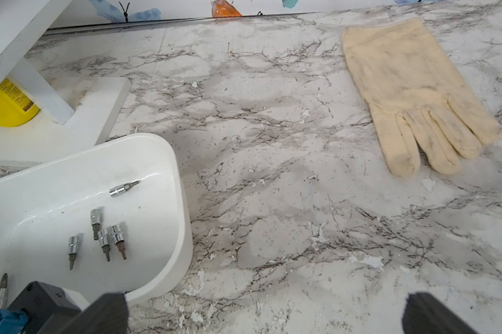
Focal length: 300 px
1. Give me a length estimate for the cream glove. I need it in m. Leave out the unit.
0.24
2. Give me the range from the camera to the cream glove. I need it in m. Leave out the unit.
0.38
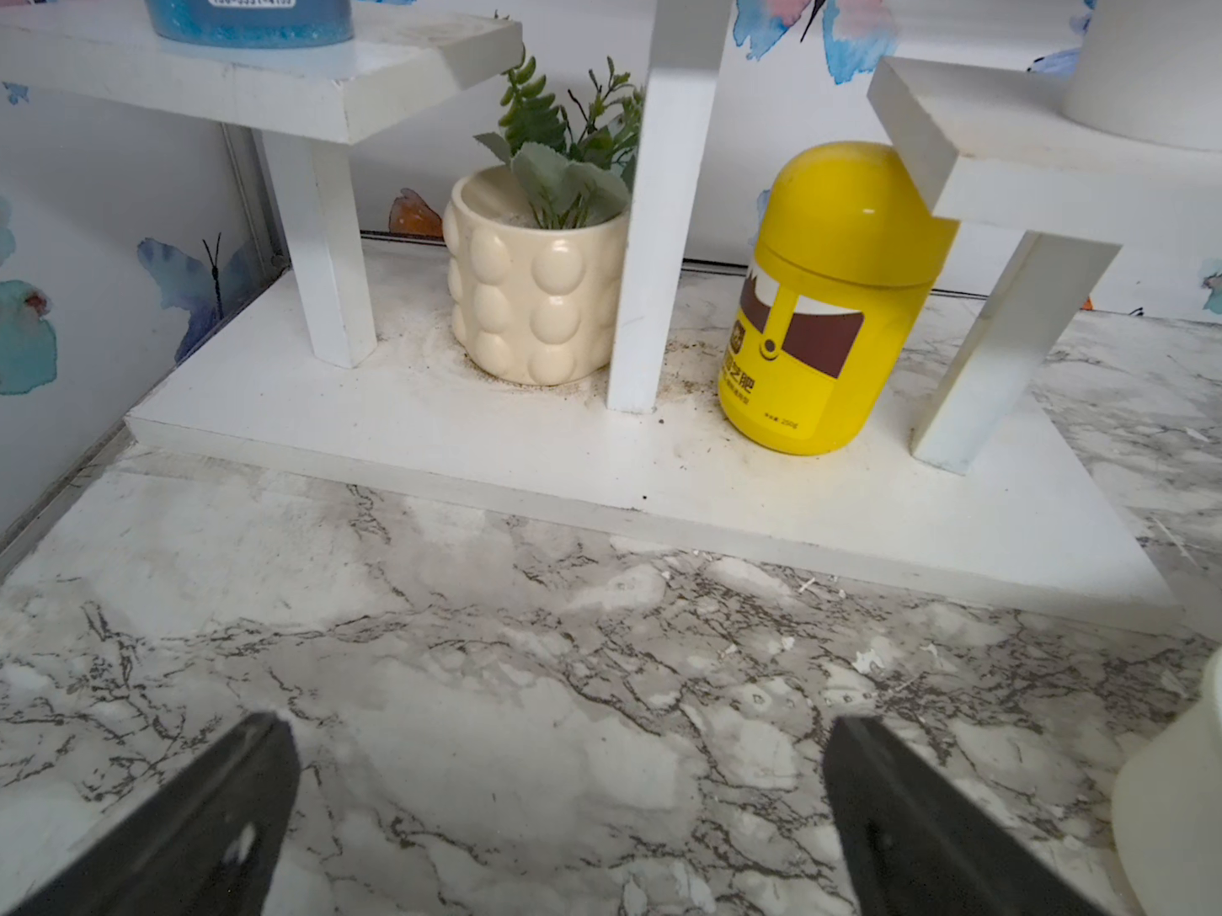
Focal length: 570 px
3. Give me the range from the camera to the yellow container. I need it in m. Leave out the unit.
0.21
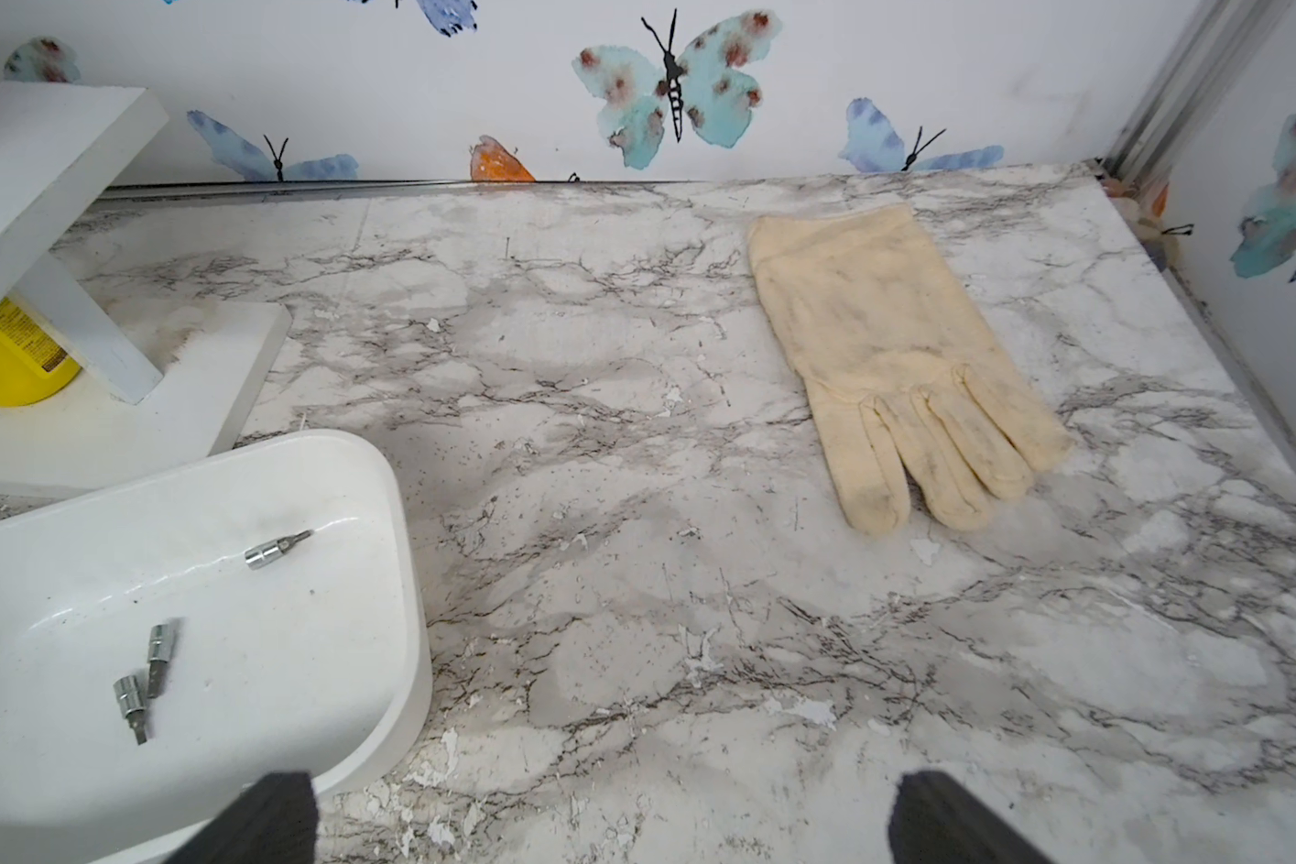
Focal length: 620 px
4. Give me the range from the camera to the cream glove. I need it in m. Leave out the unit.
0.37
